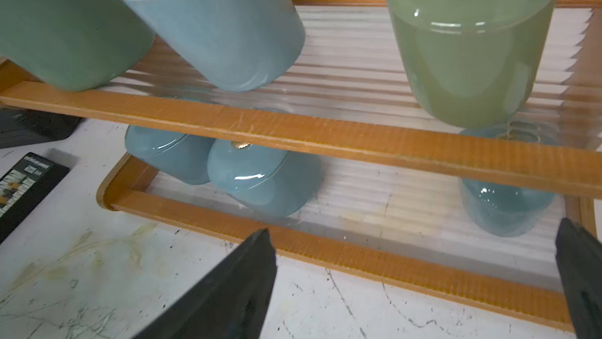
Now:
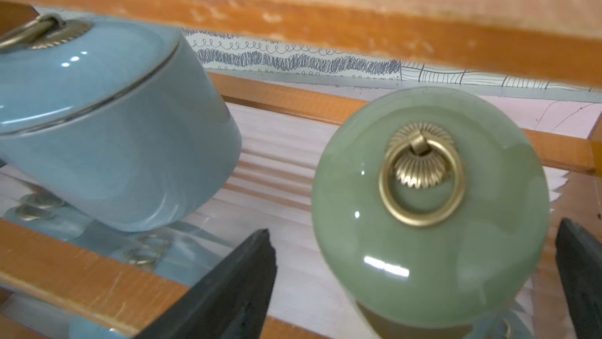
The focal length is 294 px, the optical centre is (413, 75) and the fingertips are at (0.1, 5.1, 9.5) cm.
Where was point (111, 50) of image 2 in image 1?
out of view
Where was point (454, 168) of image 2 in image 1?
out of view
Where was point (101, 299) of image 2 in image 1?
[235, 125]
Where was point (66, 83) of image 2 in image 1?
out of view
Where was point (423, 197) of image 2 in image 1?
out of view
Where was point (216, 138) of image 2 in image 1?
[285, 19]
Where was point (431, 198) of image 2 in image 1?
out of view
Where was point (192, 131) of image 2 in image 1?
[268, 8]
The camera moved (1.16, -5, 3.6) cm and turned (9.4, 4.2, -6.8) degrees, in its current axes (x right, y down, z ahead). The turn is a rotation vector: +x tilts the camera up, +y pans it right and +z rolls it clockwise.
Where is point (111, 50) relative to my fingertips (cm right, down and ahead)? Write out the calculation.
Same point in image 1: out of view, so can't triangulate
Depth by eye ≈ 12.5 cm
Right of the camera = (x − centre x) × depth ÷ focal length = (111 − 413) × 12.5 ÷ 294 = -12.8 cm
Down from the camera = (y − centre y) × depth ÷ focal length = (50 − 75) × 12.5 ÷ 294 = -1.1 cm
From the fingertips = (right, down, depth) − fingertips = (-12.8, -1.1, 12.5) − (0.1, 5.1, 9.5) = (-12.9, -6.2, 3.0) cm
Between the fingers? no
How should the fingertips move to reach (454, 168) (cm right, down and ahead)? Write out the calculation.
Same point in image 1: out of view, so can't triangulate
Depth by eye ≈ 8.0 cm
Right of the camera = (x − centre x) × depth ÷ focal length = (454 − 413) × 8.0 ÷ 294 = 1.1 cm
Down from the camera = (y − centre y) × depth ÷ focal length = (168 − 75) × 8.0 ÷ 294 = 2.5 cm
From the fingertips = (right, down, depth) − fingertips = (1.1, 2.5, 8.0) − (0.1, 5.1, 9.5) = (1.0, -2.6, -1.5) cm
Between the fingers? no
